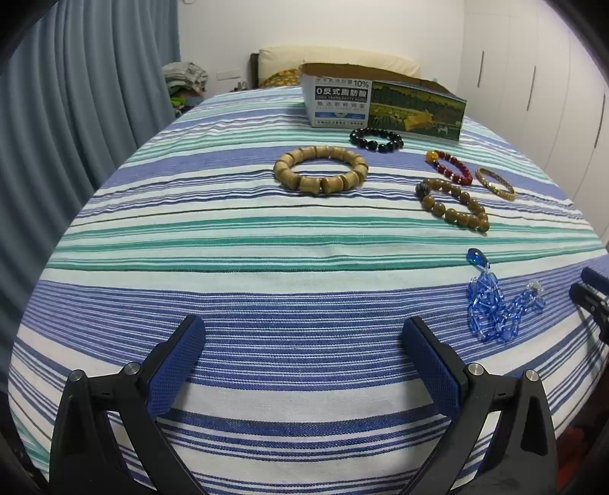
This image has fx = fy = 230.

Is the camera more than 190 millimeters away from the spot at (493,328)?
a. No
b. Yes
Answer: a
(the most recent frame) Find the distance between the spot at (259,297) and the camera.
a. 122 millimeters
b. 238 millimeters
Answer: a
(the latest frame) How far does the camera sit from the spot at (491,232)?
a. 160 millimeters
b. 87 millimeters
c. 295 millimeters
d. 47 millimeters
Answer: a
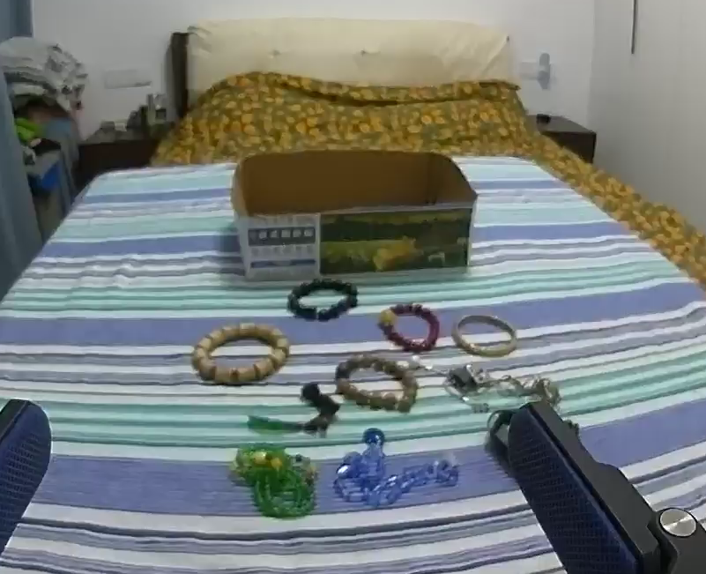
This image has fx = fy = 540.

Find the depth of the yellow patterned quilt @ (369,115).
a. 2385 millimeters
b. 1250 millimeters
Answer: a
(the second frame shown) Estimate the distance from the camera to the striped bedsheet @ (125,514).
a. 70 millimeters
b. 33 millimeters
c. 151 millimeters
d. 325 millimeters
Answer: d
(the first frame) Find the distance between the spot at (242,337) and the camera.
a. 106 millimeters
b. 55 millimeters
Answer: a
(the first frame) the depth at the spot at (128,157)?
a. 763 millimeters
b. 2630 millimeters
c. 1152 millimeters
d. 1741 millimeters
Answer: c
